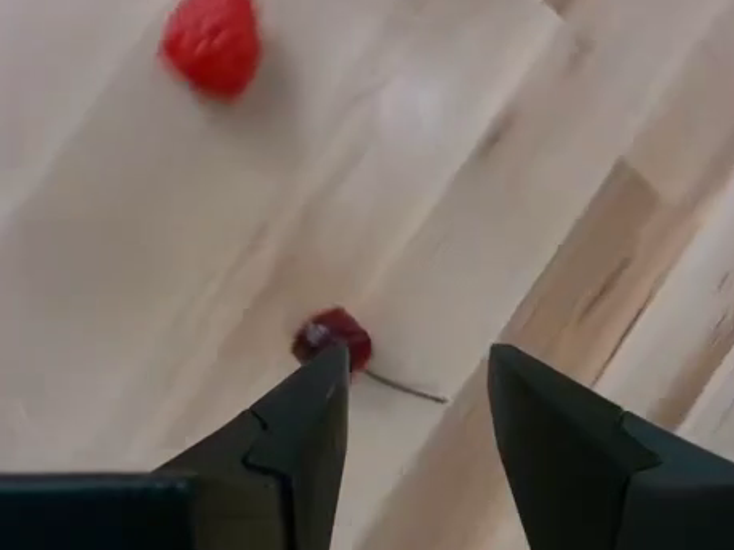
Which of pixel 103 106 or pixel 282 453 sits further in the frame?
pixel 103 106

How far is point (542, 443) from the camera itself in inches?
3.08

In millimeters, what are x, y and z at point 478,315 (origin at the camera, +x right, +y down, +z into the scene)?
(36, 13, 164)

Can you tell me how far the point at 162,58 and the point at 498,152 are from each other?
0.097 meters

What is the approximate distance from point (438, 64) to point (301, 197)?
0.056m

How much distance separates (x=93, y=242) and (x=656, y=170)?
17.6cm

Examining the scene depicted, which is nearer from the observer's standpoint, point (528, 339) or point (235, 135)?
point (235, 135)

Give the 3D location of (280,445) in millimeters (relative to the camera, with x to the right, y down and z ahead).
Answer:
(-11, 21, 64)

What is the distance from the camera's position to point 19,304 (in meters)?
0.132

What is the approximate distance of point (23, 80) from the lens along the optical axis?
12.6cm

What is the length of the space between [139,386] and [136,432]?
0.044 feet

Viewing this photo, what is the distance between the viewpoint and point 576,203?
0.551 feet

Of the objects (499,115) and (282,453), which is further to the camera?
(499,115)

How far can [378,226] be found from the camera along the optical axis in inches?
6.00

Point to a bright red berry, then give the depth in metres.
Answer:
[211,40], 0.122 metres

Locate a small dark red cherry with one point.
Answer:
(335, 336)

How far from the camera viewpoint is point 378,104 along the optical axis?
0.148 metres

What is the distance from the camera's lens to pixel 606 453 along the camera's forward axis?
0.062 meters

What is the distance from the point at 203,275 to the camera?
0.142 meters
